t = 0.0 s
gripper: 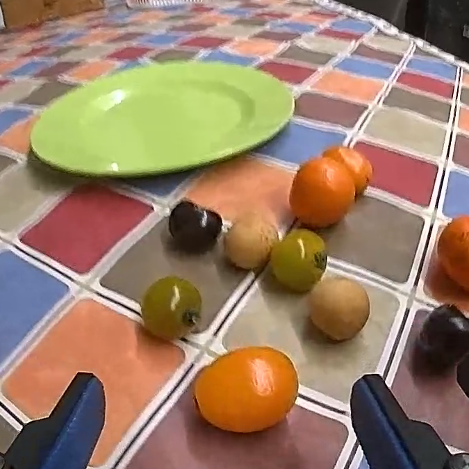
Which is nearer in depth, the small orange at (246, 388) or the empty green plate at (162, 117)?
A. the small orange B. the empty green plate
A
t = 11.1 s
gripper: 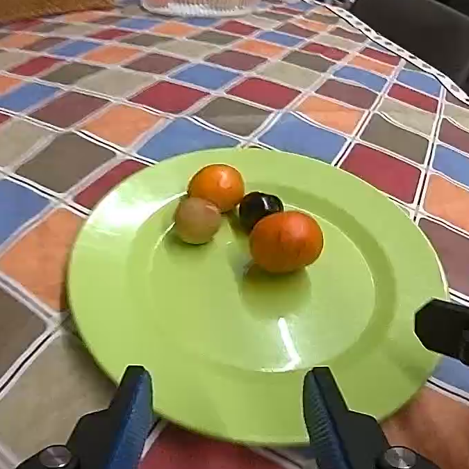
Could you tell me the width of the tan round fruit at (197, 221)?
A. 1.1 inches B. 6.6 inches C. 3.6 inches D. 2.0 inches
A
